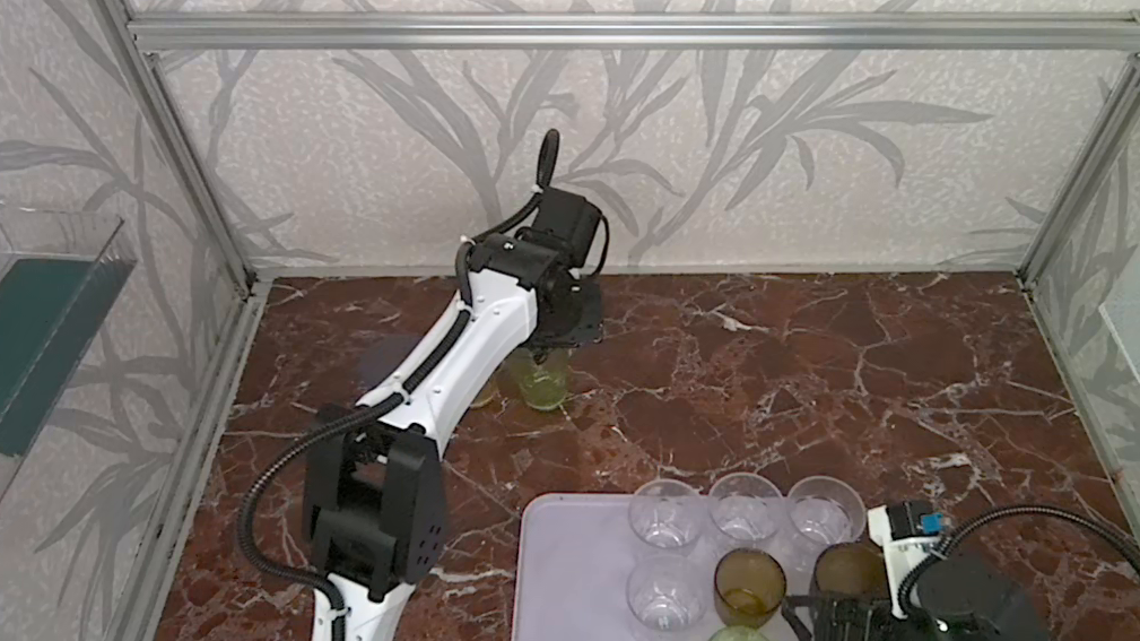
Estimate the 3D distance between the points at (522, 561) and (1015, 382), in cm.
69.6
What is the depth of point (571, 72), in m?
1.035
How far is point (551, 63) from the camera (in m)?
1.026
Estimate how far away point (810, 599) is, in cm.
70.2
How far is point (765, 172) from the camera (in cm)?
116.1
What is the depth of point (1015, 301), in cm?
121.9
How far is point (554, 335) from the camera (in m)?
0.876
